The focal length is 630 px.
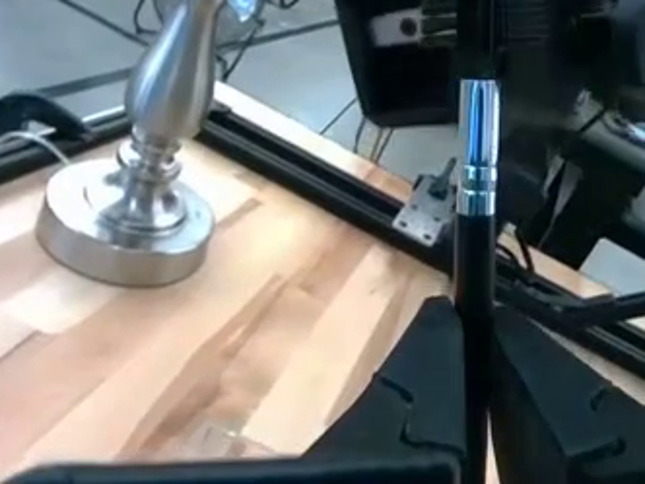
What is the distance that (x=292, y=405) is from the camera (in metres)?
0.454

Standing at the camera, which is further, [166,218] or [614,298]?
[614,298]

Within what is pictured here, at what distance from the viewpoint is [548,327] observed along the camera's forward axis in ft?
2.165

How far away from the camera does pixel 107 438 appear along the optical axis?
0.389m

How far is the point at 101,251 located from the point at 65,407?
0.125 metres

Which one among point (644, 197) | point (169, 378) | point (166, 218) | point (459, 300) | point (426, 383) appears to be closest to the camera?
point (426, 383)

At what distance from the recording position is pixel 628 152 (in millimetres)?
873

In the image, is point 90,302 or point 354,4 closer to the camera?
point 354,4

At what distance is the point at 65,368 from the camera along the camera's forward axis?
0.419 metres

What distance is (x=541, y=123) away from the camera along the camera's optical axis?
12.9 centimetres

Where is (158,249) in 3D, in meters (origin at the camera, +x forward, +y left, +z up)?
(0.497, 0.120, -0.005)

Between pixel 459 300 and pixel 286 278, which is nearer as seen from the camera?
pixel 459 300

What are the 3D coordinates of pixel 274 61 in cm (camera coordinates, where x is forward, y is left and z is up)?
(347.3, 24.8, 98.3)

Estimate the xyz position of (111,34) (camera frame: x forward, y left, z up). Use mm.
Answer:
(3176, 997, 1001)

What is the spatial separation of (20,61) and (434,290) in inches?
96.50

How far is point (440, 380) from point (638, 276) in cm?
100.0

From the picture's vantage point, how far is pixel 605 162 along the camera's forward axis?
0.886 metres

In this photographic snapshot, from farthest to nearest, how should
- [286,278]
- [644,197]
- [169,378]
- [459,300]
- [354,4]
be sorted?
[644,197] → [286,278] → [169,378] → [354,4] → [459,300]

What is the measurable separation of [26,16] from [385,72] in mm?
3209

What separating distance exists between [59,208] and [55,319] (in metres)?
0.089

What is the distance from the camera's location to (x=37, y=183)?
558 mm

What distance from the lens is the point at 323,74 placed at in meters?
3.581

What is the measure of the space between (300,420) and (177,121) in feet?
0.751
